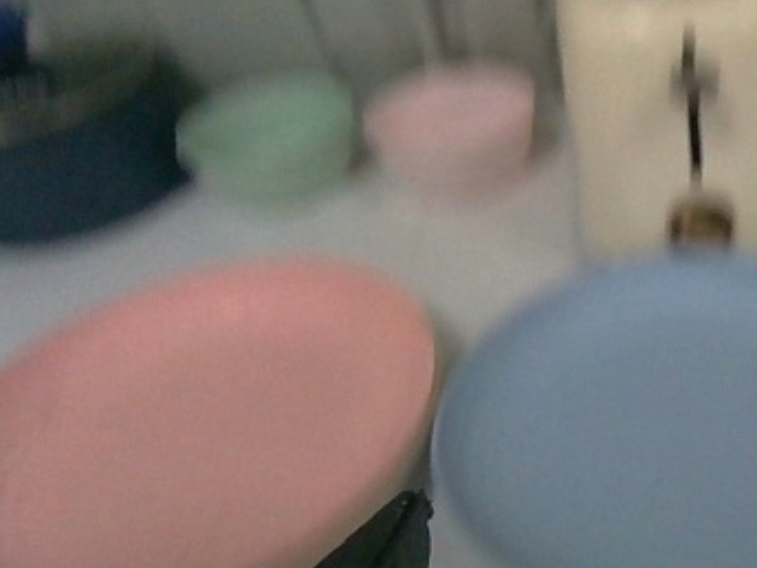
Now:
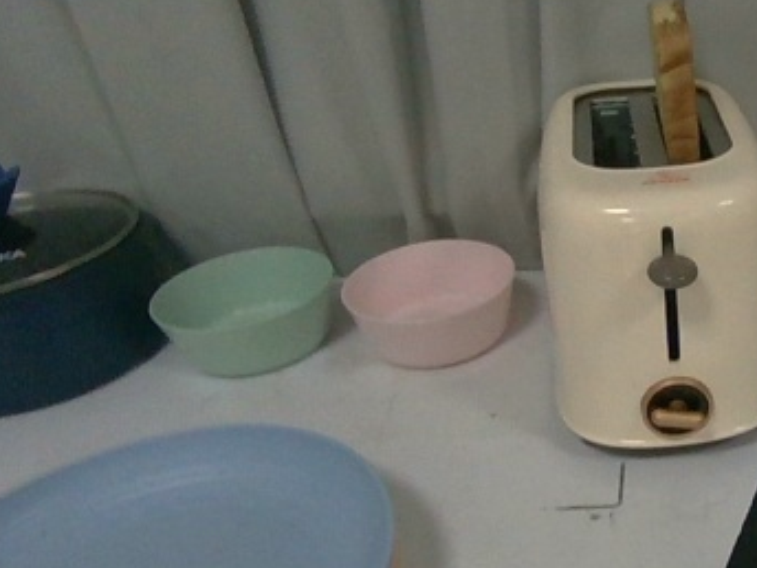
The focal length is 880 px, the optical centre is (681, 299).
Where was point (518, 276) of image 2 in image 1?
[538, 100]
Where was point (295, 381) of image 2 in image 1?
[324, 212]
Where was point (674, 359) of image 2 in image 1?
[697, 176]
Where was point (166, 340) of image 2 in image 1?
[189, 175]
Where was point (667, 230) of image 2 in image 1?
[689, 38]
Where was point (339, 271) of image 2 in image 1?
[358, 96]
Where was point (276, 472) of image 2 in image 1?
[312, 294]
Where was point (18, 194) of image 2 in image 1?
[30, 29]
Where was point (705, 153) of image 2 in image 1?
out of view
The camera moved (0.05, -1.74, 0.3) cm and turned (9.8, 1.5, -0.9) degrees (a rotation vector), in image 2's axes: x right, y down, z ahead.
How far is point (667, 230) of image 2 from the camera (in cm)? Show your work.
Same point in image 1: (689, 38)
Lens distortion: small
With the camera's turn undone = (689, 38) rotated by (-9.8, -1.5, 0.9) degrees = (669, 195)
Parallax in y = 195 - 230 = -35 px
Pixels from centre = 195 - 299 = -104 px
Depth = (focal length * move down - pixels from centre * move ahead) / parallax = (880 * (-1.74) - (-104) * 0.3) / (-35) = (-1531.2 - (-31.2)) / (-35) = -1500 / (-35) = 42.9 cm
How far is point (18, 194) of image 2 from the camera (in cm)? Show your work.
Same point in image 1: (30, 29)
Lens distortion: too large to triangulate
Depth by eye: about 64.3 cm
